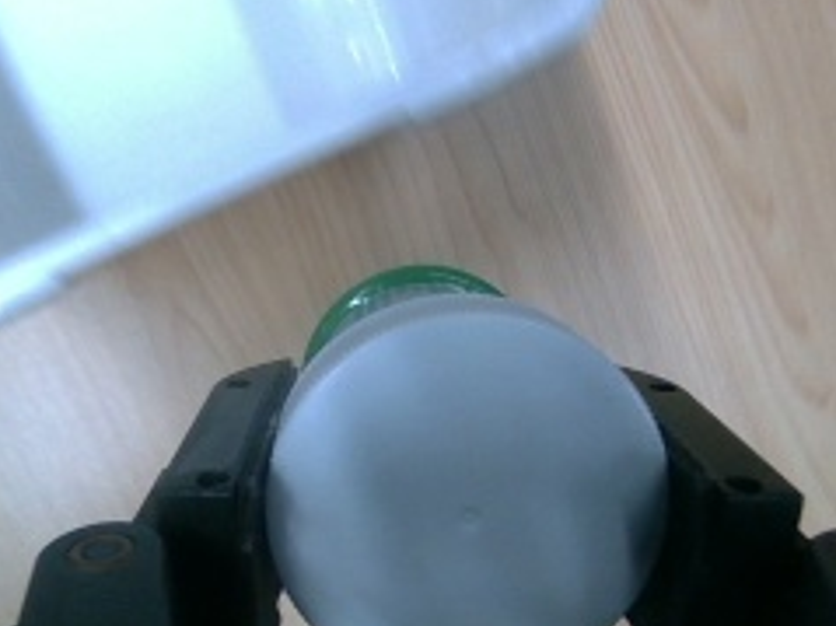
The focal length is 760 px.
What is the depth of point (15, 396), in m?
0.26
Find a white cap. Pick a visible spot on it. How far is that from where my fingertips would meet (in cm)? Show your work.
Where the fingertips would meet: at (426, 435), depth ≈ 11.2 cm
White cap: at (466, 470), depth ≈ 7.8 cm
Ahead = object depth - fingertip depth = 7.8 - 11.2 = -3.4 cm
Right of the fingertips ≈ 0.1 cm
Down from the fingertips ≈ 0.2 cm
Distance = √(ahead² + right² + down²) = √((-3.4)² + 0.1² + 0.2²) = 3.4 cm
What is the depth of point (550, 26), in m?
0.27
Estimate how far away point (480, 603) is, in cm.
8.1
